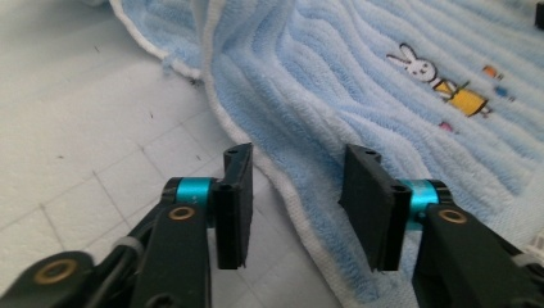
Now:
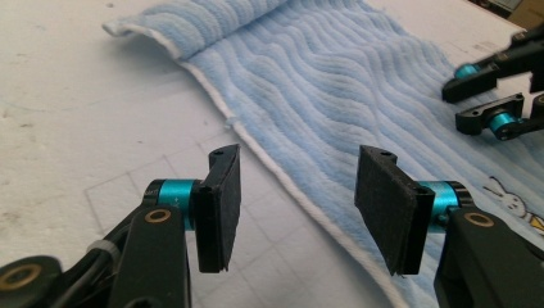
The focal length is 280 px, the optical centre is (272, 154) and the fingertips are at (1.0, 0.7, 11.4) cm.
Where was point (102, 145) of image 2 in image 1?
[6, 169]
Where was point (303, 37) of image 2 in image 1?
out of view
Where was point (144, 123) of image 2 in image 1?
[67, 128]
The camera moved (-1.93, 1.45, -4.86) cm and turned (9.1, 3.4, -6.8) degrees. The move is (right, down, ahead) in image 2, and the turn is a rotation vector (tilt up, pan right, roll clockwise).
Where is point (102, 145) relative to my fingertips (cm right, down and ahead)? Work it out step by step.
In image 1: (6, 169)
Lens distortion: small
Without the rotation = (6, 169) rotated by (-9.1, -3.4, 6.8) degrees = (-34, 181)
Shift in x = -34 - 102 = -136 px
Pixels from centre = -34 - 272 = -306 px
Depth = (focal length * move right - pixels from centre * move ahead) / shift = (280 * (-1.93) - (-306) * (-4.86)) / (-136) = (-540.4 - 1487.16) / (-136) = -2027.56 / (-136) = 14.9 cm
Right of the camera: about -9.2 cm
Down from the camera: about -0.5 cm
From the fingertips = (right, down, depth) - fingertips = (-9.2, -0.5, 14.9) - (1.0, 0.7, 11.4) = (-10.2, -1.2, 3.5) cm
Between the fingers? no
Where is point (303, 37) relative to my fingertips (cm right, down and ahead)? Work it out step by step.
In image 1: out of view, so can't triangulate
Estimated depth: about 24.4 cm
Right of the camera = (x - centre x) * depth / focal length = (303 - 272) * 24.4 / 280 = 2.7 cm
Down from the camera = (y - centre y) * depth / focal length = (37 - 154) * 24.4 / 280 = -10.2 cm
From the fingertips = (right, down, depth) - fingertips = (2.7, -10.2, 24.4) - (1.0, 0.7, 11.4) = (1.7, -10.9, 13.0) cm
Between the fingers? no
